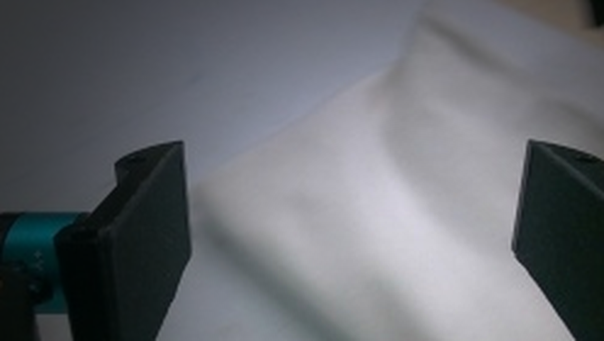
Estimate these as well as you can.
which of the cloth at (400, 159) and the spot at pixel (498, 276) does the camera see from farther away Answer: the cloth at (400, 159)
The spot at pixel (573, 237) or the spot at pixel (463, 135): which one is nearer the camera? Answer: the spot at pixel (573, 237)
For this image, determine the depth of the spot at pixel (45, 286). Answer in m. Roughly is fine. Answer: 0.08 m
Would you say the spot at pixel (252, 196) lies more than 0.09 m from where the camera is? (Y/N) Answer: Y
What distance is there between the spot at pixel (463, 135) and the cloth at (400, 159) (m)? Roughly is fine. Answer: 0.04 m
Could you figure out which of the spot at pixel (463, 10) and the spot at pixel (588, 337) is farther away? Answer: the spot at pixel (463, 10)
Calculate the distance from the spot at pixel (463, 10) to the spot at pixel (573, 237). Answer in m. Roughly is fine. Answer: 0.29 m
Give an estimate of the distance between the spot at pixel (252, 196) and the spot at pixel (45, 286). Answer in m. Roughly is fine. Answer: 0.13 m
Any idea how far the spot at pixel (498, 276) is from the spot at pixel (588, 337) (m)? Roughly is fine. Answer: 0.11 m
